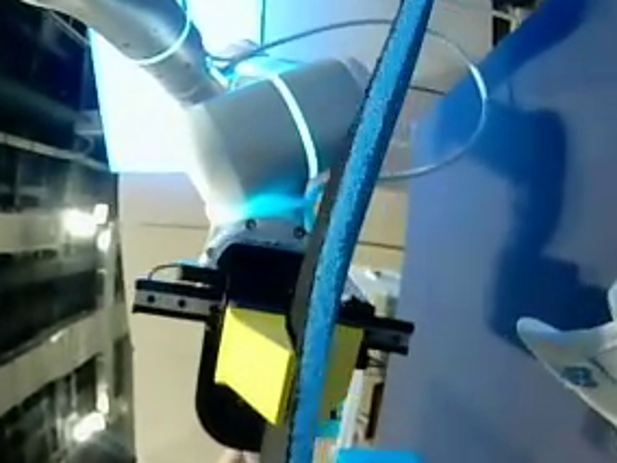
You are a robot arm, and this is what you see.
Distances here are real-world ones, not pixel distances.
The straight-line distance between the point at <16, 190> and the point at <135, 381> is 10 feet.
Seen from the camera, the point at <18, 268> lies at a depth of 14 feet.
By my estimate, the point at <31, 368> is 15 feet from the camera.
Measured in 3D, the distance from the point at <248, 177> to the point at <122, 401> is 22 feet.
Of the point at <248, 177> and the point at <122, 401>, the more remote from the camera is the point at <122, 401>.
